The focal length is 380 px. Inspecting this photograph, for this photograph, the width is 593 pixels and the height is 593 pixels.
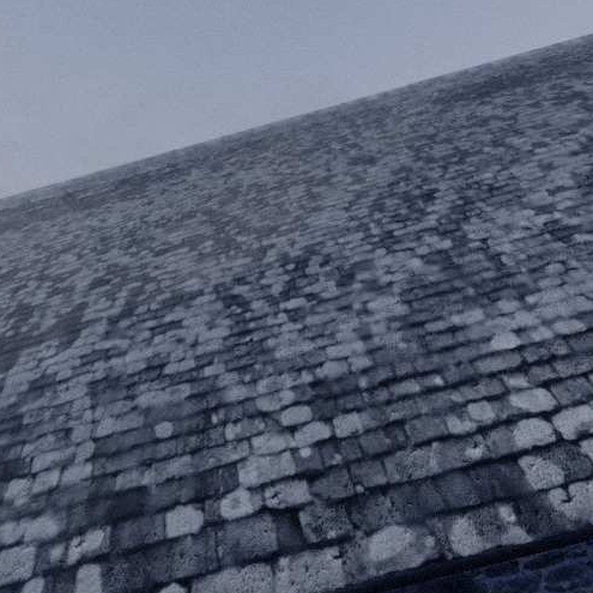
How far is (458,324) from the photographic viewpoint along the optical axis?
450 cm

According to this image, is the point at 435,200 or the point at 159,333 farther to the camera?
the point at 435,200

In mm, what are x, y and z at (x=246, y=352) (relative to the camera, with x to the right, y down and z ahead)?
(-628, 705, 4669)

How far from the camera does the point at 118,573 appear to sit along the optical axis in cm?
316

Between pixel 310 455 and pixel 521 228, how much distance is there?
13.9ft

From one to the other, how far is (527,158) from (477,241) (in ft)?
7.47

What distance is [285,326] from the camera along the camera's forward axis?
4.87 metres

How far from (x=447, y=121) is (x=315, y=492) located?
760 centimetres

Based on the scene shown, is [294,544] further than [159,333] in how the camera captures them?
No

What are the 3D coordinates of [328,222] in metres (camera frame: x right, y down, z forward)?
(0.51, -1.17, 6.30)

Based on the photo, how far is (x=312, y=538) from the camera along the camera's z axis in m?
3.15

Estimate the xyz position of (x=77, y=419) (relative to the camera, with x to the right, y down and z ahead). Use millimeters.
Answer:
(-2606, 1469, 4345)

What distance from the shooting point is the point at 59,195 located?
9.01 metres

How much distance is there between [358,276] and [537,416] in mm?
2596

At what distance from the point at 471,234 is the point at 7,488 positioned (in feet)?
21.3

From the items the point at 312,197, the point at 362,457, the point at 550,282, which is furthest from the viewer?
the point at 312,197

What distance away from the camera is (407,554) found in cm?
298

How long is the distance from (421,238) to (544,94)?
5.11m

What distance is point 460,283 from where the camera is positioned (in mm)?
4927

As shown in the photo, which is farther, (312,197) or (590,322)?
(312,197)

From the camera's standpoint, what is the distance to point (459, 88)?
916 centimetres

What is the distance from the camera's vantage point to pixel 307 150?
8.42 metres

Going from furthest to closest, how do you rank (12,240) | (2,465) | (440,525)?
1. (12,240)
2. (2,465)
3. (440,525)
